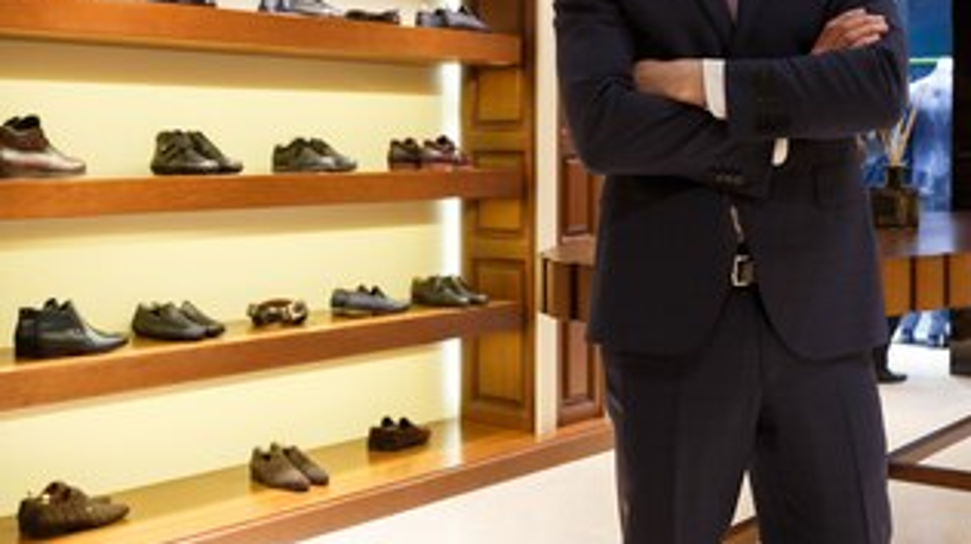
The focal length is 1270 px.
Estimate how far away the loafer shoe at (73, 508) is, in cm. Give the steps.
Edges: (16, 527), (127, 504)
Actual size parallel to the image plane ≈ 30.9 cm
Apparent size = √((127 - 16)² + (527 - 504)²) = 113 px
Depth = focal length × actual size / apparent size = 1270 × 30.9 / 113 = 347.3 cm
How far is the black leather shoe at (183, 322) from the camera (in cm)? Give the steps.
Edges: (130, 327), (224, 327)
Actual size parallel to the image plane ≈ 27.9 cm
Apparent size = 224 - 130 = 94 px
Depth = focal length × actual size / apparent size = 1270 × 27.9 / 94 = 376.9 cm
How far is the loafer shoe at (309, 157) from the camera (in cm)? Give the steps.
Edges: (270, 162), (356, 163)
Actual size parallel to the image plane ≈ 28.7 cm
Apparent size = √((356 - 270)² + (163 - 162)²) = 86 px
Depth = focal length × actual size / apparent size = 1270 × 28.7 / 86 = 423.8 cm
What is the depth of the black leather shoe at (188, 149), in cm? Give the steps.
Edges: (149, 163), (236, 165)
Actual size parallel to the image plane ≈ 26.3 cm
Apparent size = √((236 - 149)² + (165 - 163)²) = 87 px
Depth = focal length × actual size / apparent size = 1270 × 26.3 / 87 = 383.9 cm
